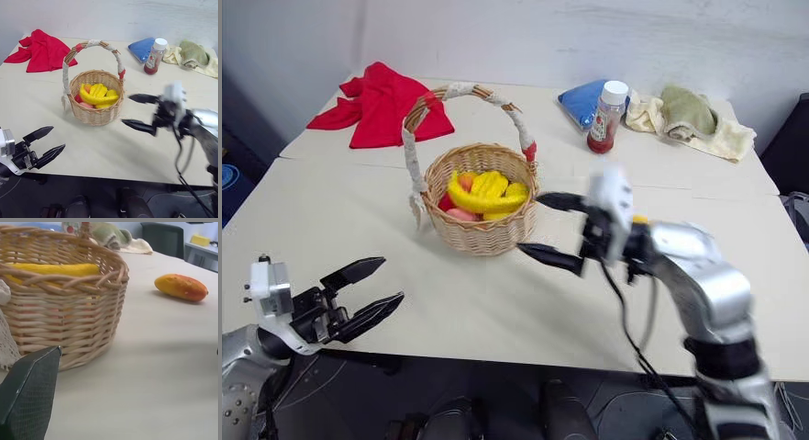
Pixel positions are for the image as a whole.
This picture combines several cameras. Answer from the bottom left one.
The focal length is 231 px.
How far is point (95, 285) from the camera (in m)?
0.193
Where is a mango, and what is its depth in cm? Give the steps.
Location: (181, 287)
Opposite edges: (155, 279), (207, 294)
Span in pixels = sqrt((207 - 155)^2 + (294 - 279)^2) = 54 px
Physical span ≈ 11.0 cm
Distance = focal length * physical span / span in pixels = 231 * 11.0 / 54 = 47.1 cm
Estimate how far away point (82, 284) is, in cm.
18.5
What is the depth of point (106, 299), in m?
0.213
